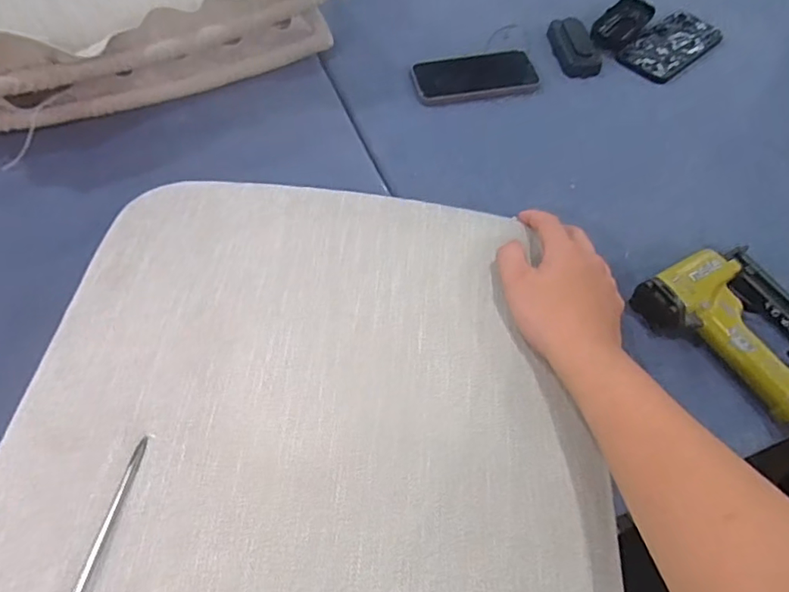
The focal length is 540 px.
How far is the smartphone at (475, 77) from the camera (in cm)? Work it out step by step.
Opposite edges: (414, 85), (535, 70)
Actual size across the line of sight ≈ 16.2 cm
Apparent size = √((535 − 414)² + (85 − 70)²) = 122 px
Depth = focal length × actual size / apparent size = 540 × 16.2 / 122 = 71.7 cm
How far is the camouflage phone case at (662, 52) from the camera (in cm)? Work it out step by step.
Opposite edges: (615, 58), (722, 35)
Actual size across the line of sight ≈ 15.3 cm
Apparent size = √((722 − 615)² + (58 − 35)²) = 109 px
Depth = focal length × actual size / apparent size = 540 × 15.3 / 109 = 75.8 cm
